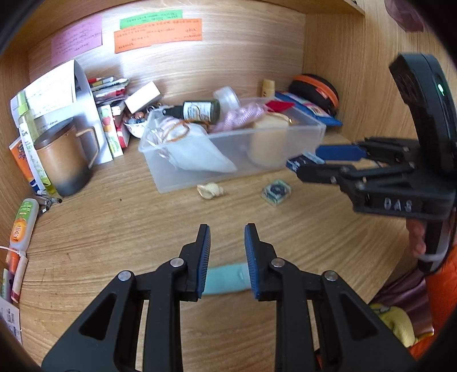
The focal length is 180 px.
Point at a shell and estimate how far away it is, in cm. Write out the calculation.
Pixel: (211, 190)
Endpoints: (198, 193), (223, 188)
Size in pixels = sqrt((223 - 198)^2 + (193 - 188)^2) = 25 px
Real size ≈ 3.2 cm
Distance = focal length * real size / size in pixels = 180 * 3.2 / 25 = 23.0 cm
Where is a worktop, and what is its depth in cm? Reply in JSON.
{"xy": [114, 229], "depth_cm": 17.9}
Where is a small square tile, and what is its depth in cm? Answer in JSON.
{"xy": [276, 192], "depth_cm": 21.3}
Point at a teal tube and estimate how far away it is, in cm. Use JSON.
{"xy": [226, 278], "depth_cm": 13.3}
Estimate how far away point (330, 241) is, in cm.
16.8
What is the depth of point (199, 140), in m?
0.19
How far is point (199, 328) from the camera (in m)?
0.11
